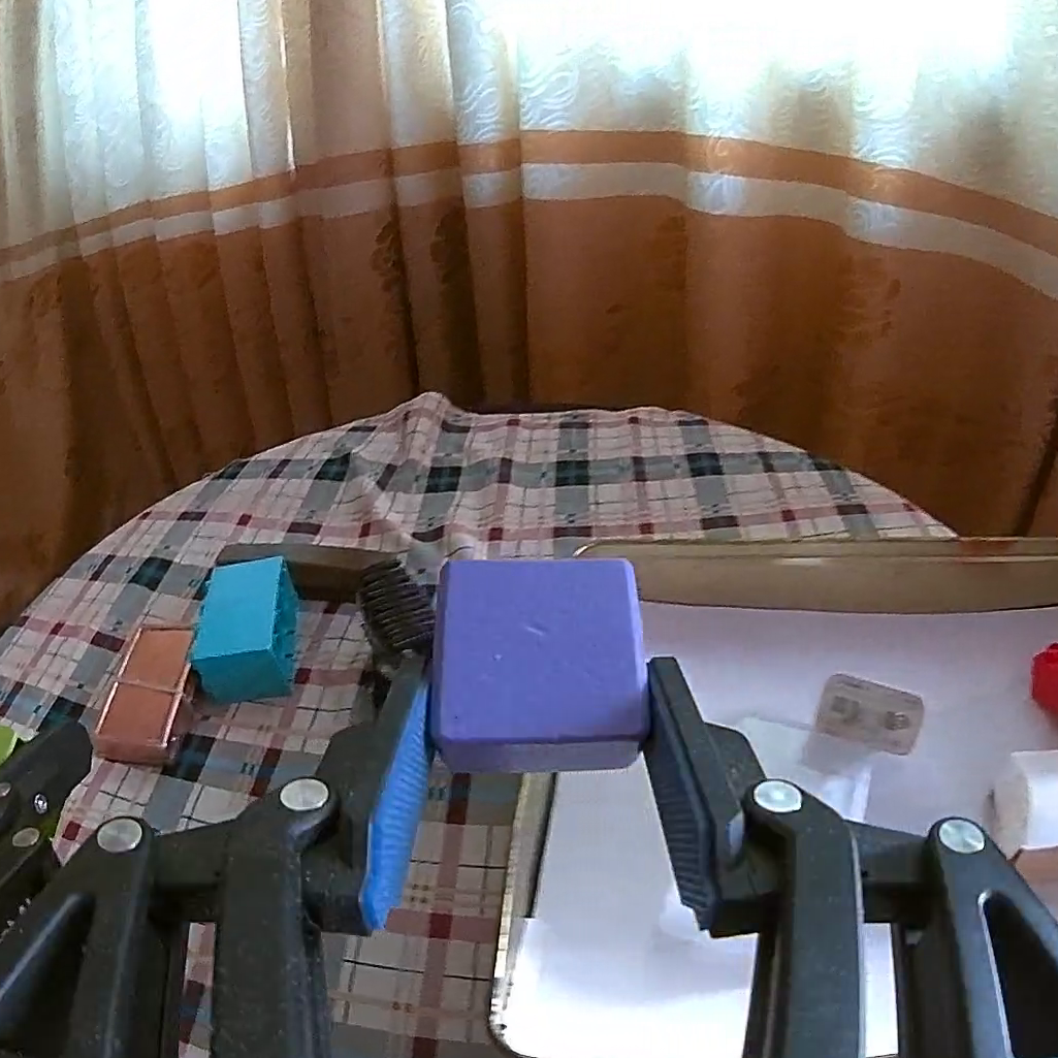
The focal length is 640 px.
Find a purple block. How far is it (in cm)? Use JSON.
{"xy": [541, 668], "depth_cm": 11.0}
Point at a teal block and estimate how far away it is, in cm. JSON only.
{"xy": [244, 654], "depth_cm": 24.3}
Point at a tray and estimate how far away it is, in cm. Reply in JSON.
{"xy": [788, 575], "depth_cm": 25.8}
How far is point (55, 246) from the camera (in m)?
0.872
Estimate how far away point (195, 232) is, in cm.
75.9
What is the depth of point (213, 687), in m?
0.250
